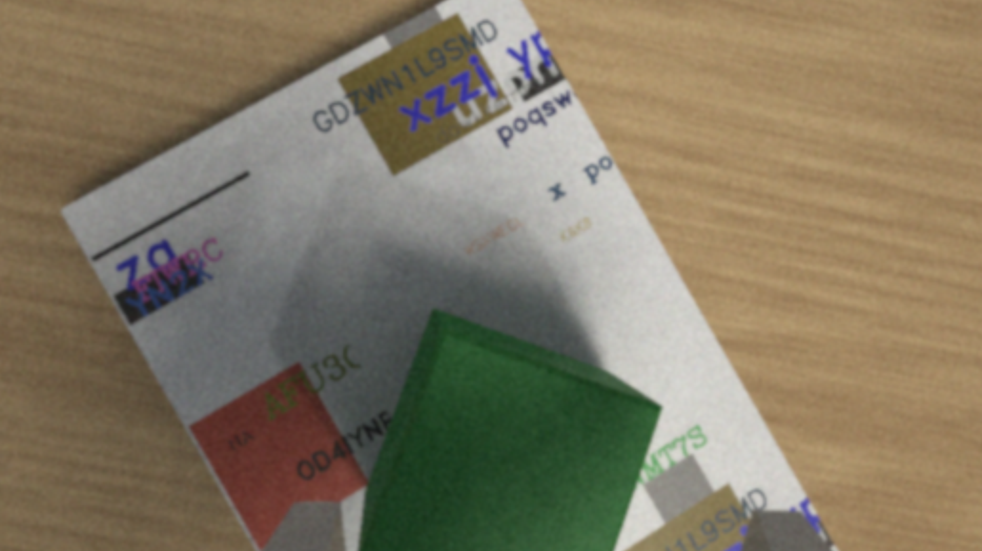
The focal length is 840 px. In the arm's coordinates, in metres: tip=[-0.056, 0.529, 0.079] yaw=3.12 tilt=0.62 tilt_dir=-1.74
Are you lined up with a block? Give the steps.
Block: pixel (506, 473)
Spot straight below the gripper: (510, 462)
Gap right in the picture ≈ 0.000 m
Gap up in the picture ≈ -0.002 m
Picture right, in the arm's axes = (cos(yaw), sin(yaw)) = (cos(3.12), sin(3.12)) = (-1.000, 0.022)
Picture up, in the arm's axes = (-sin(yaw), cos(yaw)) = (-0.022, -1.000)
Move = gap right * picture right + gap up * picture up = 0.000 * (-1.000, 0.022) + (-0.002) * (-0.022, -1.000) = (0.000, 0.002) m
Target = tip + move = (-0.056, 0.529) + (0.000, 0.002) = (-0.056, 0.531) m
Distance to move = sqrt(0.000^2 + 0.002^2) = 0.002 m
Lined up (within 0.02 m)? 0.002 < 0.02, so yes
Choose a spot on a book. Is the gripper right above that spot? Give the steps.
Book: pixel (349, 267)
Spot straight below the gripper: (510, 462)
Gap right in the picture ≈ -0.033 m
Gap up in the picture ≈ 0.034 m
Picture right, in the arm's axes = (cos(yaw), sin(yaw)) = (cos(3.12), sin(3.12)) = (-1.000, 0.022)
Picture up, in the arm's axes = (-sin(yaw), cos(yaw)) = (-0.022, -1.000)
Move = gap right * picture right + gap up * picture up = -0.033 * (-1.000, 0.022) + 0.034 * (-0.022, -1.000) = (0.032, -0.035) m
Target = tip + move = (-0.056, 0.529) + (0.032, -0.035) = (-0.024, 0.494) m
Distance to move = sqrt(0.032^2 + (-0.035)^2) = 0.047 m
Lined up (within 0.02 m)? 0.047 >= 0.02, so no
